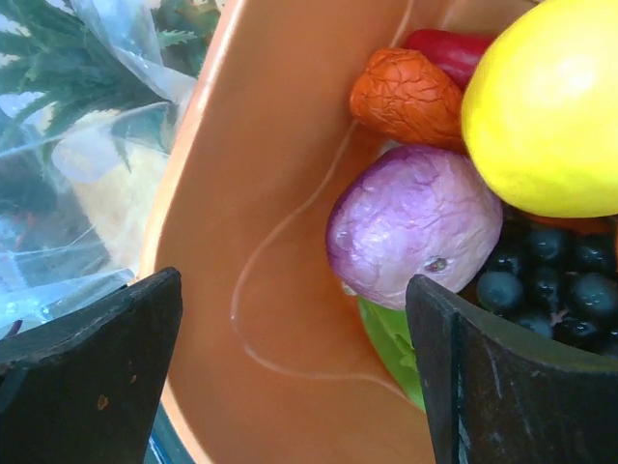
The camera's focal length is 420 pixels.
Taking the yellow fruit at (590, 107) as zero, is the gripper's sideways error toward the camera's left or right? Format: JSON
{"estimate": "left"}
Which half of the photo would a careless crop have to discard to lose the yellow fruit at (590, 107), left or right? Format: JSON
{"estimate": "right"}
